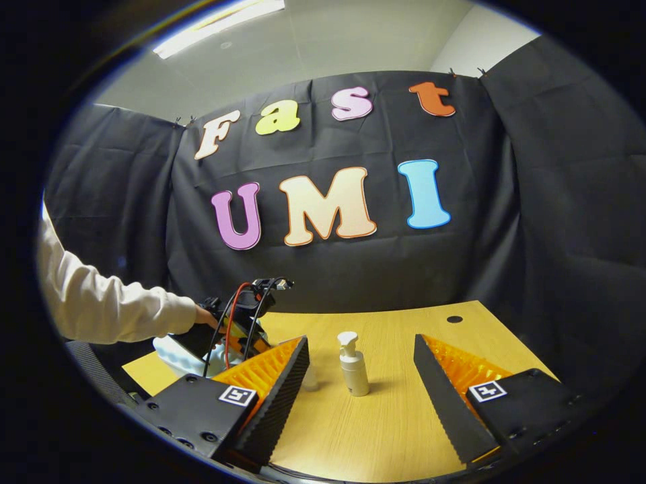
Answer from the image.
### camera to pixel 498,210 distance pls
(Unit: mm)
640 mm

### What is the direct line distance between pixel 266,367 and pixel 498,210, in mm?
933 mm

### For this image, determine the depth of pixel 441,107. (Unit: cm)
72.6 cm

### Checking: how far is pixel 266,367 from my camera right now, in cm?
10.3 cm

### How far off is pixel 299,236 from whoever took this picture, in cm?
88.1 cm

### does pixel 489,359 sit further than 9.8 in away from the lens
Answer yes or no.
Yes

